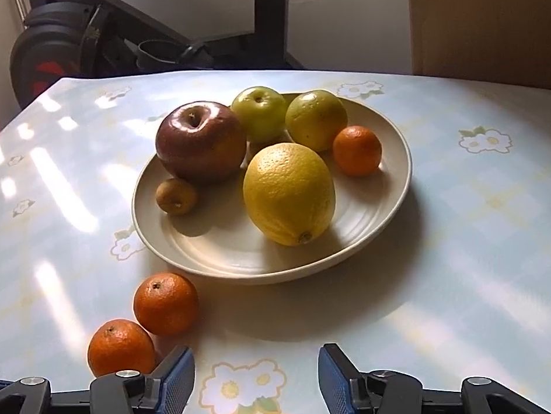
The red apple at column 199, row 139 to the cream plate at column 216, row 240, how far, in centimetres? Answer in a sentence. The distance from the red apple at column 199, row 139 to the cream plate at column 216, row 240 is 7.0 cm.
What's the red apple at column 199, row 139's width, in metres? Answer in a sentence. A gripper closing on the red apple at column 199, row 139 needs an opening of about 0.066 m.
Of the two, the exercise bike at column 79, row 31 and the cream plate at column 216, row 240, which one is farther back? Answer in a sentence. Of the exercise bike at column 79, row 31 and the cream plate at column 216, row 240, the more remote from the camera is the exercise bike.
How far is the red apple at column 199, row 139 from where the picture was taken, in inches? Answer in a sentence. The depth of the red apple at column 199, row 139 is 11.6 in.
